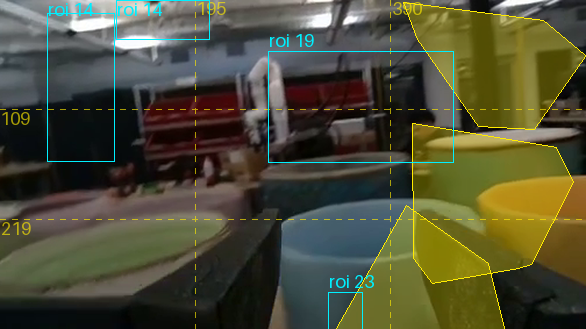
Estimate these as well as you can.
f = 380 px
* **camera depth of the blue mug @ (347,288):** 0.12 m
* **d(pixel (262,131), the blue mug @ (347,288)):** 3.15 m
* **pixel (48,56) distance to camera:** 4.76 m
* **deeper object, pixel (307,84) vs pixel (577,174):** pixel (307,84)
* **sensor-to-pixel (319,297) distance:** 0.13 m
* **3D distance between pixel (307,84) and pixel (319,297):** 4.86 m
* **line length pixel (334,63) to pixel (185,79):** 1.97 m
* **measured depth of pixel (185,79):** 5.02 m
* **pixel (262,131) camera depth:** 3.25 m
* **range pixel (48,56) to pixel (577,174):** 5.68 m
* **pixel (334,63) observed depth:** 5.04 m
